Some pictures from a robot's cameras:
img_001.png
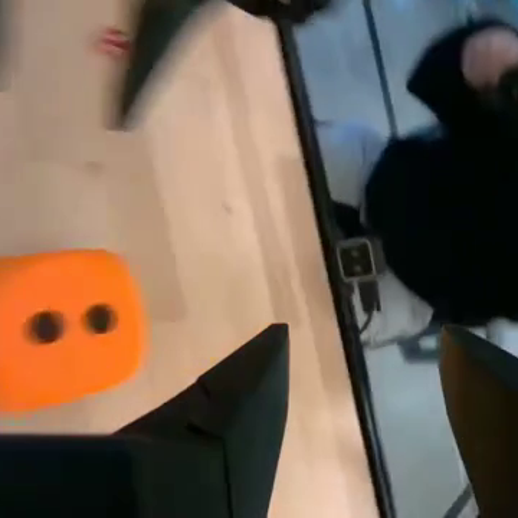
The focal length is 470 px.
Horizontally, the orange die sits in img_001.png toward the left.
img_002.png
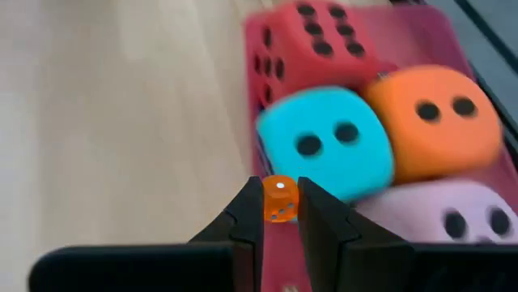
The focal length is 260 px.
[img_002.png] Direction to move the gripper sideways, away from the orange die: left.
